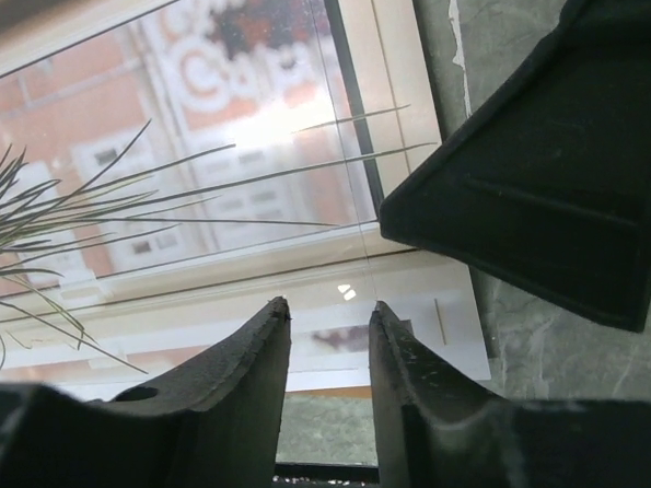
Estimate the camera's range to pixel (x=117, y=30). ~201 mm.
From this vantage point, how far off is pixel (x=486, y=38)? ~158 mm.
Compute the depth of pixel (x=306, y=422) in camera coordinates. ~230 mm.
I need the actual distance from pixel (x=415, y=432) to pixel (x=486, y=38), not the on-screen one. ~140 mm.
Calculate the distance from pixel (x=117, y=30) to pixel (x=306, y=422). ~195 mm.
Which is at less depth: pixel (x=413, y=106) or pixel (x=415, y=432)? Pixel (x=415, y=432).
Could you estimate how far pixel (x=333, y=438) is from the camera? ~228 mm.
